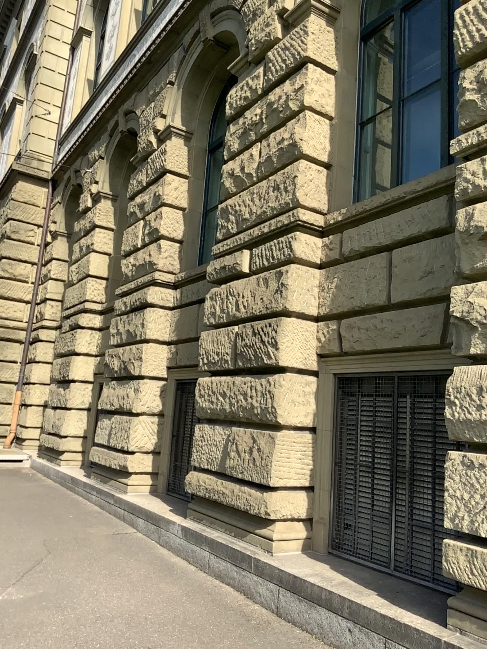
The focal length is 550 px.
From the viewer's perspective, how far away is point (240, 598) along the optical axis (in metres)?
4.27

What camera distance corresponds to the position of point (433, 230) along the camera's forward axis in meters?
4.10

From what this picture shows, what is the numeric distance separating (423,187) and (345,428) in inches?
84.0

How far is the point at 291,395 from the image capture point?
476cm

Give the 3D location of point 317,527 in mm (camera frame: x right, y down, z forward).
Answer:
(646, 1821, 4730)

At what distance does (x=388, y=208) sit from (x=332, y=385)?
1.62 meters

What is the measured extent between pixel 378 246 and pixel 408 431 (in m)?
1.53

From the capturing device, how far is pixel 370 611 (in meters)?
3.39

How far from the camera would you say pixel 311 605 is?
12.5 feet

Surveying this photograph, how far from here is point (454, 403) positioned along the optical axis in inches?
127

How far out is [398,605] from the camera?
3.40 metres

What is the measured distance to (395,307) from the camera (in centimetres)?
429

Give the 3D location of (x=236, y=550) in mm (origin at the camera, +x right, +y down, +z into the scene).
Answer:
(-57, 2013, 4715)

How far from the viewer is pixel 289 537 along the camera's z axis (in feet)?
15.0

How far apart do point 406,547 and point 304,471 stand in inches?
38.6

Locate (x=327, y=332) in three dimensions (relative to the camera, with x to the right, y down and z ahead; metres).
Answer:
(0.76, 0.13, 4.89)
